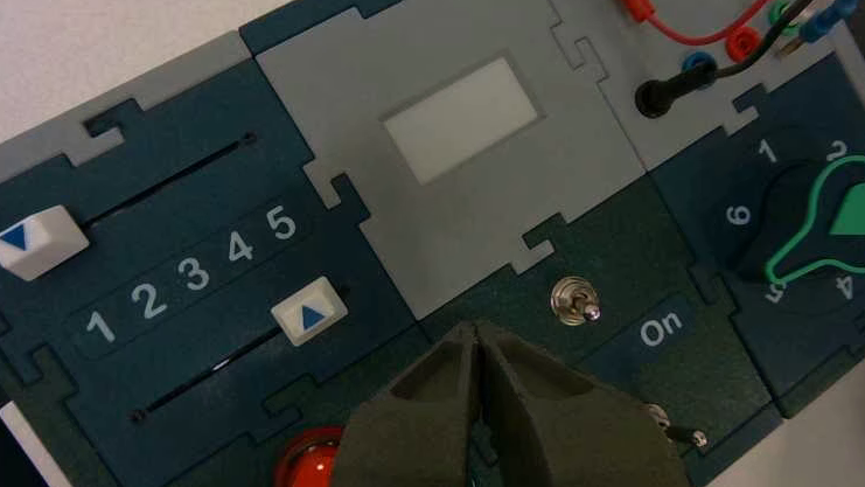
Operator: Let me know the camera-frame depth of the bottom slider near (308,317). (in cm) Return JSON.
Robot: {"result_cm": 14.3}
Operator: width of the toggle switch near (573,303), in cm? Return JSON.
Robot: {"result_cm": 1.7}
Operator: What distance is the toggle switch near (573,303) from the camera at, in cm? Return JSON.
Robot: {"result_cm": 17.2}
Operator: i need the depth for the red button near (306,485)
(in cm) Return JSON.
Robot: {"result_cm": 14.7}
